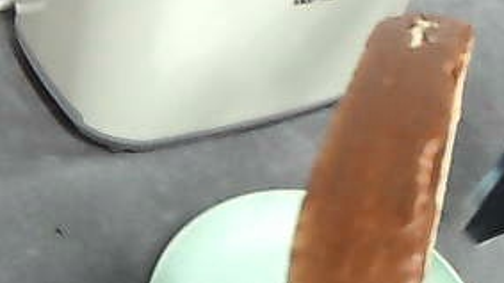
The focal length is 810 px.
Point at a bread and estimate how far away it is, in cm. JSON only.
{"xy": [373, 198], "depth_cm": 9.7}
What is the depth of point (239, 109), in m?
0.54
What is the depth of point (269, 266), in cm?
49.0
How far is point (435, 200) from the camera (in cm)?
10.0
